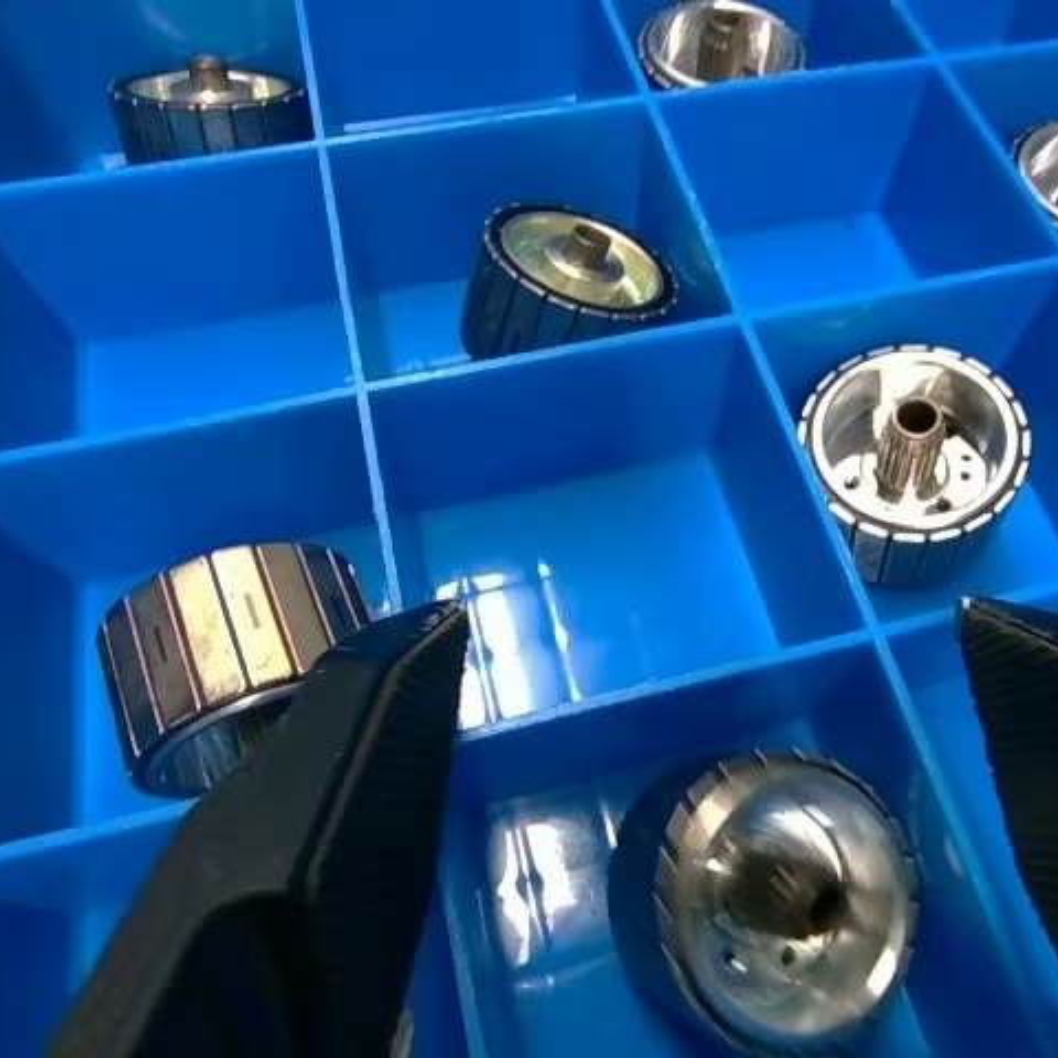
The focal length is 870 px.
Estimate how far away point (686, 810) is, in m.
0.11
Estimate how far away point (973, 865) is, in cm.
10.6
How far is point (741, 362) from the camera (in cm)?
14.6
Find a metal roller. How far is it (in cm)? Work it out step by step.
Pixel: (208, 649)
Endpoints: (122, 741), (303, 545)
Apparent span = √((303 - 122)² + (741 - 545)²) = 267 px
True span ≈ 3.5 cm
Distance from the camera = focal length × true span / apparent span = 870 × 3.5 / 267 = 11.4 cm
